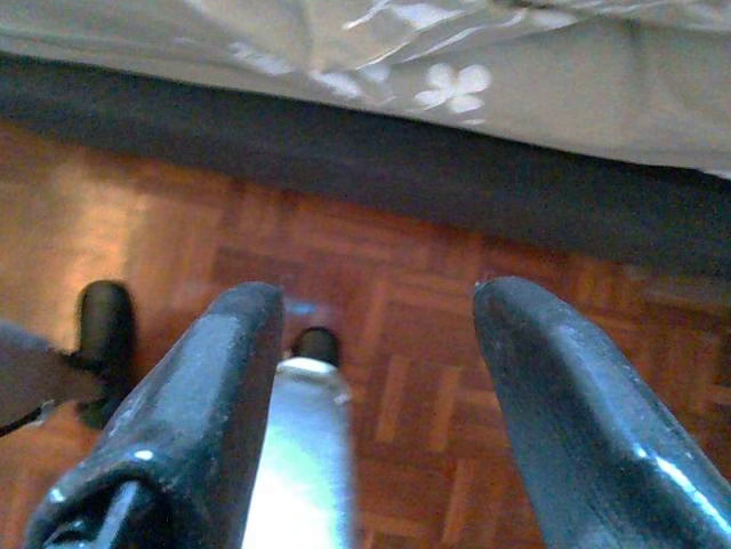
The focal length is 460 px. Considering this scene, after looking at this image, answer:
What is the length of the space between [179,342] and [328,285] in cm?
61.2

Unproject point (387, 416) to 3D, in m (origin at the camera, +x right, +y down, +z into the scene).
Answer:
(0.037, 0.217, 0.683)

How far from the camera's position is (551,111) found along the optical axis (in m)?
0.317

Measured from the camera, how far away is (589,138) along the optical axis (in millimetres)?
334

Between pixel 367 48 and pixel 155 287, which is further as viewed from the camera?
pixel 155 287

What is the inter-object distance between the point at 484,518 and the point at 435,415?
0.570 ft

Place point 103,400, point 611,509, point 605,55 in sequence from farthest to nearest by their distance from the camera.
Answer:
point 103,400
point 605,55
point 611,509

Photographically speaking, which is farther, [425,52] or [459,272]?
[459,272]

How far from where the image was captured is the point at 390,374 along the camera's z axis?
683 mm

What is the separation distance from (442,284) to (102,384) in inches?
18.96

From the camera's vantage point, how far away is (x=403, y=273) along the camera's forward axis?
67.9 cm

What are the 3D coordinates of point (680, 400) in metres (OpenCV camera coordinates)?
(0.495, 0.202, 0.707)

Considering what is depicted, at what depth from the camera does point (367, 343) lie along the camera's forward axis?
0.682 metres

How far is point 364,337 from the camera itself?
68.2cm

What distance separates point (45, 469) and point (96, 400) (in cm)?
15.0

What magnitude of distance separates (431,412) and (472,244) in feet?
0.847

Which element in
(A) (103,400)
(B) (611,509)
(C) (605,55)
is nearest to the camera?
(B) (611,509)

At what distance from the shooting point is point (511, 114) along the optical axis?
326 millimetres

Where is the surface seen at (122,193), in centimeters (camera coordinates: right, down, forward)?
(-34.8, -11.2, 66.2)

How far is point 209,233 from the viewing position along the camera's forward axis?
0.664 meters

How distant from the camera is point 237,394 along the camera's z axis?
63 millimetres

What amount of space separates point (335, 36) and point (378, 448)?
57.8 cm

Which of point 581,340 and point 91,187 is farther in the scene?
point 91,187
